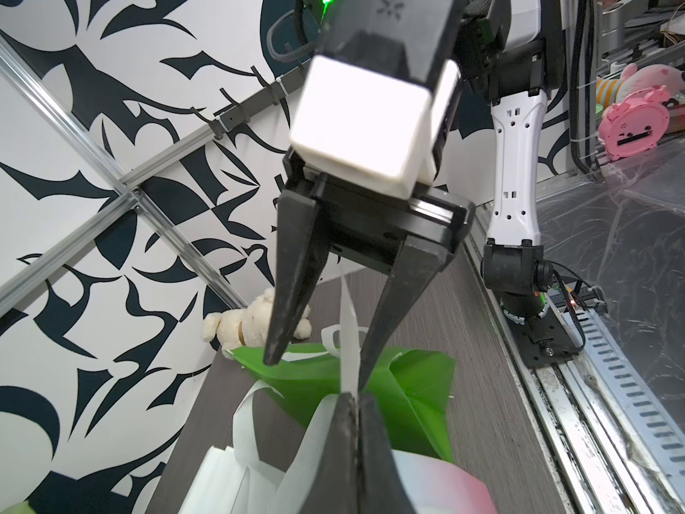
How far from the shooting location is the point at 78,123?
0.676m

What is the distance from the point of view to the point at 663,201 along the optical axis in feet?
1.626

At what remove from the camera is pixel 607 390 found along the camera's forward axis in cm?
36.7

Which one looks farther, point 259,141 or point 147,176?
point 147,176

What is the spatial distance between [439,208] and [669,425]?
424 millimetres

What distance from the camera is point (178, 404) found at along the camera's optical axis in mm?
736

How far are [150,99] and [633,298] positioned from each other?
966 mm

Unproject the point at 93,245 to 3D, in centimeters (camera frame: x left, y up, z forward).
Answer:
(56.0, 2.7, 66.4)

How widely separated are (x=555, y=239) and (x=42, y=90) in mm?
1117

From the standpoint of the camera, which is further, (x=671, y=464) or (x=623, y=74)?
(x=623, y=74)

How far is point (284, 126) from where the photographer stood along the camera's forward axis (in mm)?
646

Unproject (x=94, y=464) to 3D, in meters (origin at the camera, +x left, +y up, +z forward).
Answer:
(0.460, -0.360, 0.562)

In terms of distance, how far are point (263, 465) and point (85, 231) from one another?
64.0 centimetres

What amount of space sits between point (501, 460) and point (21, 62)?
1.097 meters

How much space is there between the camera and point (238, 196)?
2.498 ft

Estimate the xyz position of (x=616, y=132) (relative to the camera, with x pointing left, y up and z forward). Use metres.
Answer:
(-0.591, 0.251, 0.591)

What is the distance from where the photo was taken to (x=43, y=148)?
626 millimetres

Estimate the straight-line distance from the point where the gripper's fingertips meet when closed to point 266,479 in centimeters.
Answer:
21.5

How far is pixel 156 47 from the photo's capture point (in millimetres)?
573

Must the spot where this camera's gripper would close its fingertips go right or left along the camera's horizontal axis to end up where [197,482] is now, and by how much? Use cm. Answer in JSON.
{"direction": "left", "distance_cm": 12.8}

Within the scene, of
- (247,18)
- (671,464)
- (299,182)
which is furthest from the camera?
(247,18)

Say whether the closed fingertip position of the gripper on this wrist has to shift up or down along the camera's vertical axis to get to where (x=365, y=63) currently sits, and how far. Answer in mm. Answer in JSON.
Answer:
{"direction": "up", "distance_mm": 85}

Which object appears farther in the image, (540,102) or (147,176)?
(147,176)

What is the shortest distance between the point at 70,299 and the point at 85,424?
0.228m

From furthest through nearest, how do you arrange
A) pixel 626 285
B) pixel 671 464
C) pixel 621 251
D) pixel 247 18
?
pixel 247 18, pixel 621 251, pixel 626 285, pixel 671 464

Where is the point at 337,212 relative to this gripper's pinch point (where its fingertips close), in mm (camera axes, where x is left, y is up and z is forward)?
(5, 69, 49)

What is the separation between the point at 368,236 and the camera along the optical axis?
0.153m
